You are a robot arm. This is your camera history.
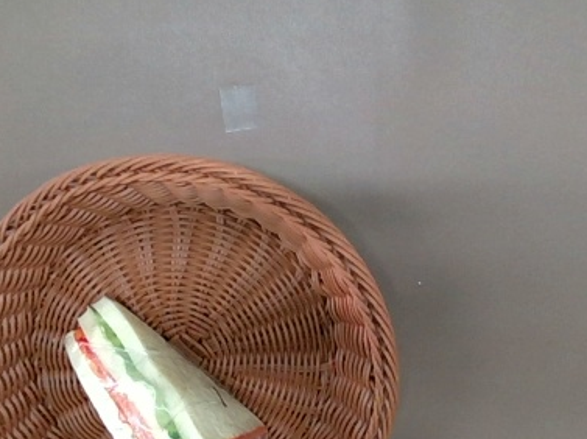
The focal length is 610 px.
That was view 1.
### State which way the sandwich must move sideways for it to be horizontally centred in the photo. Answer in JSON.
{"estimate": "right"}

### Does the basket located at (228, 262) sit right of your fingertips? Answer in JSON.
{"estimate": false}

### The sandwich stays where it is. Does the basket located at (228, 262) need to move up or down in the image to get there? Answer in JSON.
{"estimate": "down"}

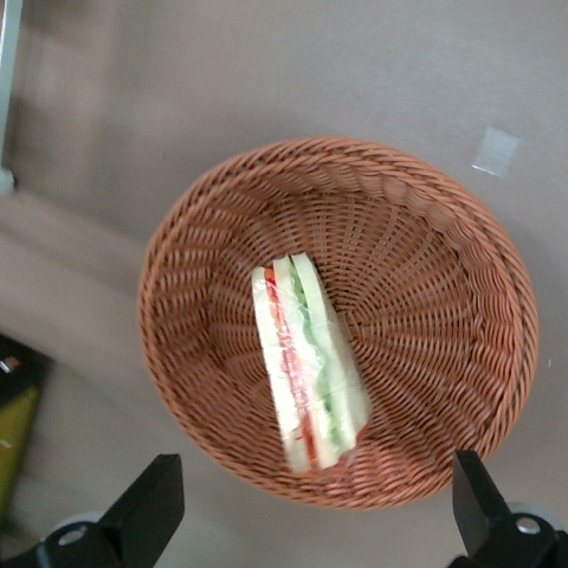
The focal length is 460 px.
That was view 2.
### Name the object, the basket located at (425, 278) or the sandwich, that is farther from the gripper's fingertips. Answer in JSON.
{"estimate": "basket"}

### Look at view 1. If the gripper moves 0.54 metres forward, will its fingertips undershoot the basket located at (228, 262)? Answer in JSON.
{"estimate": false}

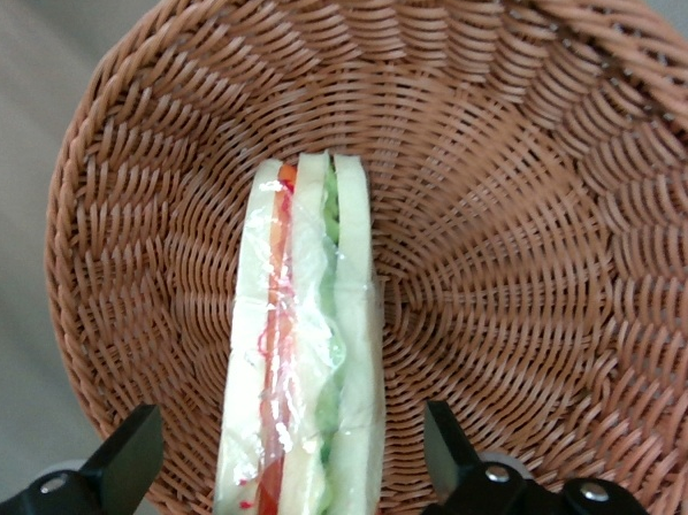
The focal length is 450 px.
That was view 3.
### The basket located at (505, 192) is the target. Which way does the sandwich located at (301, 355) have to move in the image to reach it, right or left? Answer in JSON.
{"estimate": "right"}

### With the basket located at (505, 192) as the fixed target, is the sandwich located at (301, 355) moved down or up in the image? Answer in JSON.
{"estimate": "up"}

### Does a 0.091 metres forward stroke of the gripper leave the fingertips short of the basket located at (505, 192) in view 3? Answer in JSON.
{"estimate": false}

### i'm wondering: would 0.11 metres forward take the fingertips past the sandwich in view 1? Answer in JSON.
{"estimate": false}

